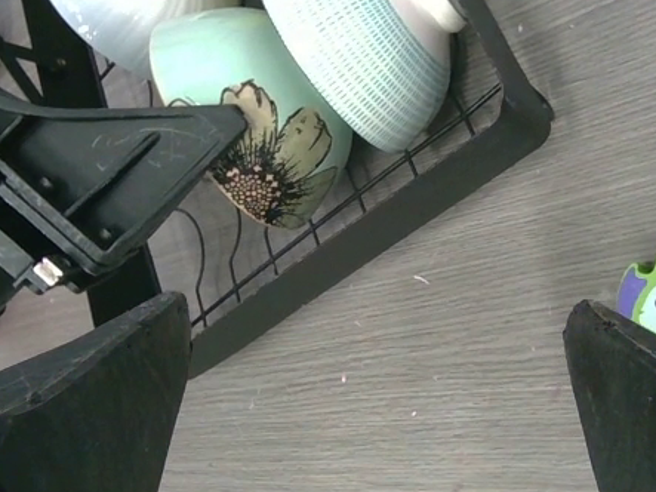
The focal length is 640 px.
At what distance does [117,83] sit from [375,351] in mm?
298

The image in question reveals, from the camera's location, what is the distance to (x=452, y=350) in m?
0.324

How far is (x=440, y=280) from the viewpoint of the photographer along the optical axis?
13.00 inches

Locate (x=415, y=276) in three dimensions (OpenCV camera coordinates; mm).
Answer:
(47, 16, 340)

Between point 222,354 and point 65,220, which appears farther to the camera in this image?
point 222,354

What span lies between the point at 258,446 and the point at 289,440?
0.028 metres

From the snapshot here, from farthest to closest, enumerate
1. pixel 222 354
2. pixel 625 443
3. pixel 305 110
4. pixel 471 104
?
pixel 222 354
pixel 471 104
pixel 305 110
pixel 625 443

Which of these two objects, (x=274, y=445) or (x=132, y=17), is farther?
(x=274, y=445)

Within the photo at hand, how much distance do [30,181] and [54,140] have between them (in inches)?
0.75

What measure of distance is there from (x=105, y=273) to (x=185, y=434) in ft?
0.747

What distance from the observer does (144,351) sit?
124 millimetres

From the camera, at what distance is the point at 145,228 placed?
26.8 centimetres

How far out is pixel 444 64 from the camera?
278 millimetres

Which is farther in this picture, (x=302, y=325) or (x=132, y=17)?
(x=302, y=325)

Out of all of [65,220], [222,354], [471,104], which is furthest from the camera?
[222,354]

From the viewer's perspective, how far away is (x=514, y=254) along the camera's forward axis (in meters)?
0.304

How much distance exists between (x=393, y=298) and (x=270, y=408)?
0.115 metres

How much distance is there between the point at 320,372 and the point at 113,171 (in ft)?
0.578

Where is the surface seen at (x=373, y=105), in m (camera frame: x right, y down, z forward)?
(0.019, -0.057, 0.260)

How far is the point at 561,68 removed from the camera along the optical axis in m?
0.292

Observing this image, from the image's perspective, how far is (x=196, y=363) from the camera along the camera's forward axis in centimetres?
38.5

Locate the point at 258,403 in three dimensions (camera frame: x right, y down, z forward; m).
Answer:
(-0.043, 0.100, 0.413)

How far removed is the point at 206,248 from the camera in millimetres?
448
